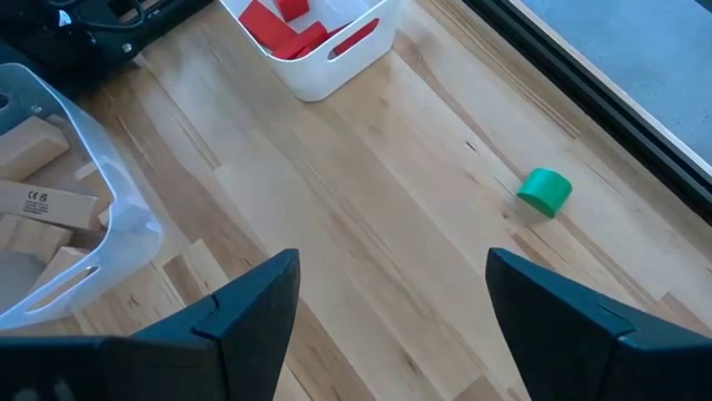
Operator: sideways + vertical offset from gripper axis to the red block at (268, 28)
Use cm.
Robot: Move the gripper 10.7 centimeters left and 9.1 centimeters up.
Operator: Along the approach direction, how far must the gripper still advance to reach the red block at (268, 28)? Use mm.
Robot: 301 millimeters or so.
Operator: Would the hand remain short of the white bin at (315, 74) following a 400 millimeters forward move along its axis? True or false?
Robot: false
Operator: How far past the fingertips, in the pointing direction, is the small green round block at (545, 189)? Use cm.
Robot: The small green round block at (545, 189): 20.3 centimeters.
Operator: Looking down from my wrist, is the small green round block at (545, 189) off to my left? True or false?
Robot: false
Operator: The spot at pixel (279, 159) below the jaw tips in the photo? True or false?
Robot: False.
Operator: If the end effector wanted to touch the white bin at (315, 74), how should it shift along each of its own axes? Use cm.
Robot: Measured from the fingertips in the end effector's frame, the white bin at (315, 74) lies 5.4 centimeters left, 4.8 centimeters up and 24.5 centimeters forward.
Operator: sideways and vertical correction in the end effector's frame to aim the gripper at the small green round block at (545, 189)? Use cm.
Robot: Move 14.8 centimeters right and 4.6 centimeters down.
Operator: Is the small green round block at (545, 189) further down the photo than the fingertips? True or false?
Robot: False.
